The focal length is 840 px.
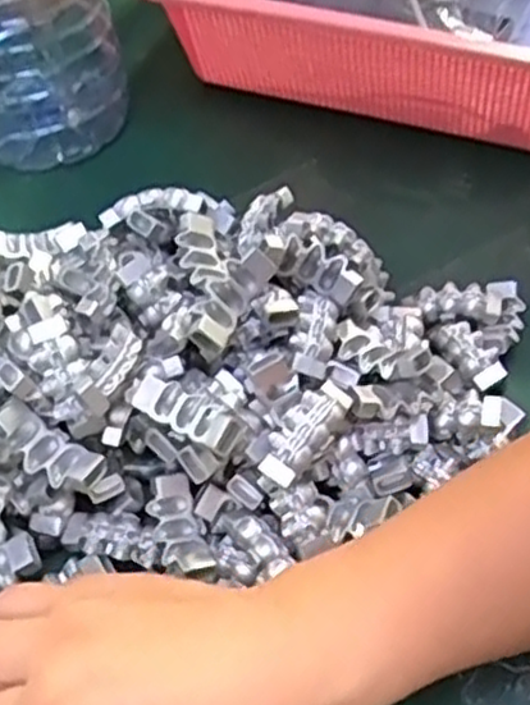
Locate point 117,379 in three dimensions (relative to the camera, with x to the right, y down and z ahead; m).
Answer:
(-0.058, 0.011, 0.332)

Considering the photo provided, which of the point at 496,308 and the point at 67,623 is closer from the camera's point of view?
the point at 67,623

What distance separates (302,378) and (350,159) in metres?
0.190

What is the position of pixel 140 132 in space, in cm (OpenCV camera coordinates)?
(-7.4, -13.1, 51.4)

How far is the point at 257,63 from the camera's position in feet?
1.647

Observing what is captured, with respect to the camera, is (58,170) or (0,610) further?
(58,170)

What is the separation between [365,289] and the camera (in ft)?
1.248

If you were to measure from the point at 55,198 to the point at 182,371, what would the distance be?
7.60 inches

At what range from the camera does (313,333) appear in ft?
1.169

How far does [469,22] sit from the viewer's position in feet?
1.646

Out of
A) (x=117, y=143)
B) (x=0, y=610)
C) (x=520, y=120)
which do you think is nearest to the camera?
(x=0, y=610)

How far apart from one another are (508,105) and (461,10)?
8.3cm

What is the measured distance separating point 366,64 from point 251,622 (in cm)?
32.0

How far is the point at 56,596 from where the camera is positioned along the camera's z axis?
11.29 inches

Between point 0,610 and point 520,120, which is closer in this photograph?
point 0,610

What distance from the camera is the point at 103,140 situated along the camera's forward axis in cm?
51.9

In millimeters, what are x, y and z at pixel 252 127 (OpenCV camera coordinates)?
(-7, -137, 521)

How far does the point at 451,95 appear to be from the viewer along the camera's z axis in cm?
46.1

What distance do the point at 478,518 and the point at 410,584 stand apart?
0.105 feet

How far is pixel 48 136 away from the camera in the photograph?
1.697ft

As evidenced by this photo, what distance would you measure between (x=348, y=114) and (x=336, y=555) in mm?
310

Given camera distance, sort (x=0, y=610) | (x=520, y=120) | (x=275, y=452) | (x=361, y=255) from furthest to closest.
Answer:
(x=520, y=120) → (x=361, y=255) → (x=275, y=452) → (x=0, y=610)

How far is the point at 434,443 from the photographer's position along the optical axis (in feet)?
1.182
